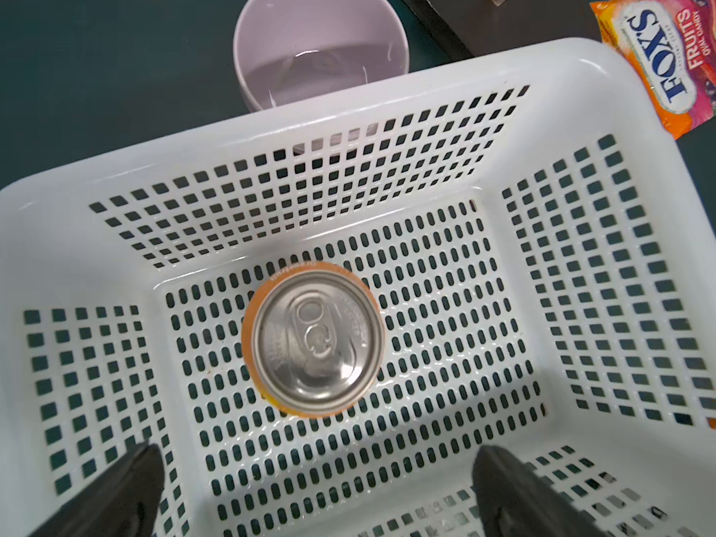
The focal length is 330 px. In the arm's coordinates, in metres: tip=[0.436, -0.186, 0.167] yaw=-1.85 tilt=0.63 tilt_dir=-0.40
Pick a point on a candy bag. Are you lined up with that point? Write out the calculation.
Candy bag: pixel (698, 41)
Spot straight below the gripper: (310, 426)
Error right in the picture ≈ 0.318 m
Error up in the picture ≈ 0.250 m
Picture right, in the arm's axes = (cos(yaw), sin(yaw)) = (cos(-1.85), sin(-1.85)) = (-0.276, -0.961)
Picture up, in the arm's axes = (-sin(yaw), cos(yaw)) = (0.961, -0.276)
Move = error right · picture right + error up · picture up = 0.318 · (-0.276, -0.961) + 0.250 · (0.961, -0.276) = (0.152, -0.375) m
Target = tip + move = (0.436, -0.186) + (0.152, -0.375) = (0.588, -0.561) m
Length of the move = √(0.152² + (-0.375)²) = 0.405 m
Lined up (within 0.02 m)? 0.405 ≥ 0.02, so no
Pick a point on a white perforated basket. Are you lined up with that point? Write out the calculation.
White perforated basket: pixel (490, 181)
Spot straight below the gripper: (310, 426)
Error right in the picture ≈ 0.146 m
Error up in the picture ≈ 0.143 m
Picture right, in the arm's axes = (cos(yaw), sin(yaw)) = (cos(-1.85), sin(-1.85)) = (-0.276, -0.961)
Picture up, in the arm's axes = (-sin(yaw), cos(yaw)) = (0.961, -0.276)
Move = error right · picture right + error up · picture up = 0.146 · (-0.276, -0.961) + 0.143 · (0.961, -0.276) = (0.097, -0.180) m
Target = tip + move = (0.436, -0.186) + (0.097, -0.180) = (0.533, -0.366) m
Length of the move = √(0.097² + (-0.180)²) = 0.204 m
Lined up (within 0.02 m)? 0.204 ≥ 0.02, so no
